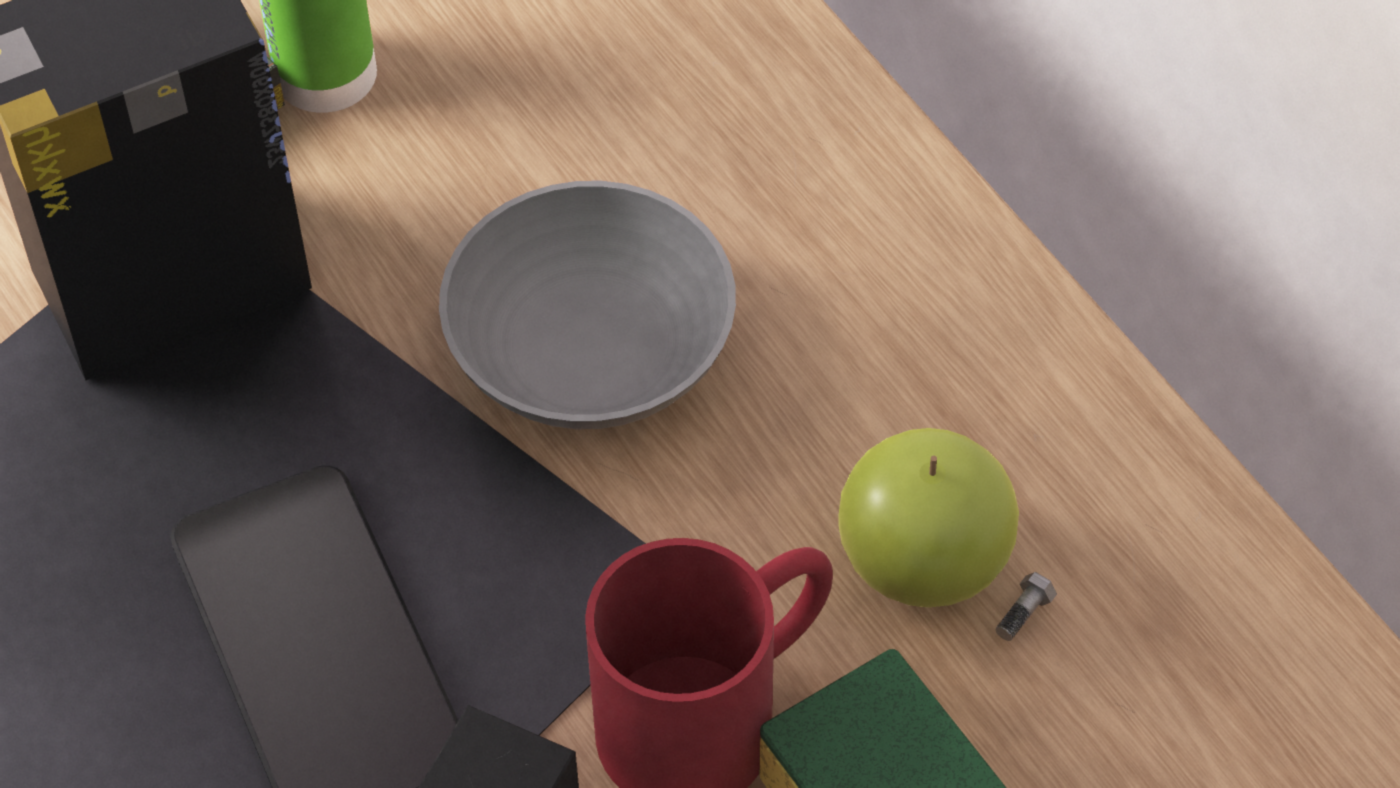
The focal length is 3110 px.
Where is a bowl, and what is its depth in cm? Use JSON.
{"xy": [587, 303], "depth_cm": 128.2}
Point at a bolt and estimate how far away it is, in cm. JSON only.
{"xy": [1026, 604], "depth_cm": 119.3}
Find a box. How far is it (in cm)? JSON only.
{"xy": [145, 170], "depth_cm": 118.5}
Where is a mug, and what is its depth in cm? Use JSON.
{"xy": [691, 645], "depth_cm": 118.1}
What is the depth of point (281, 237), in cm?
125.5
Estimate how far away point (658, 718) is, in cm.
109.7
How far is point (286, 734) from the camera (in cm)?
116.5
